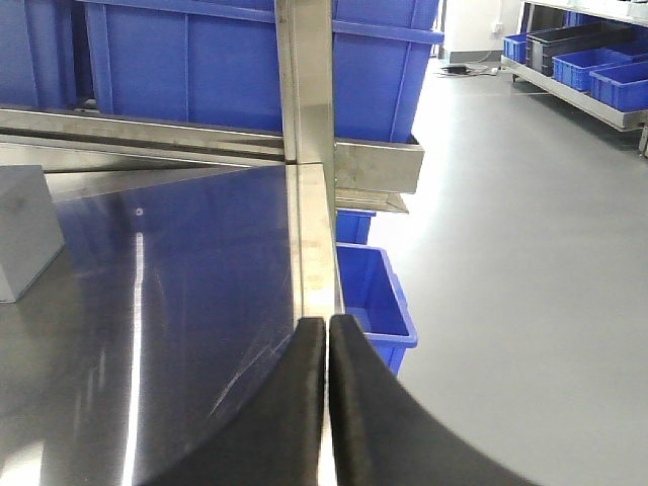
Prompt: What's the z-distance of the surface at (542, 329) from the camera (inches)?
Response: Approximately 60.7 in.

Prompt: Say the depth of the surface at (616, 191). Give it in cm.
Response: About 241.3 cm.

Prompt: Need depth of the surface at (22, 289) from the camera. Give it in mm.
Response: Close to 398 mm.

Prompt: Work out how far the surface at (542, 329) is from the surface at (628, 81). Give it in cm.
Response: Roughly 221.4 cm in a straight line.

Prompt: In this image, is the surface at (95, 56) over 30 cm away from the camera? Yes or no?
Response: Yes.

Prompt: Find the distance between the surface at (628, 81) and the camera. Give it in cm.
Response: Depth: 302.3 cm.

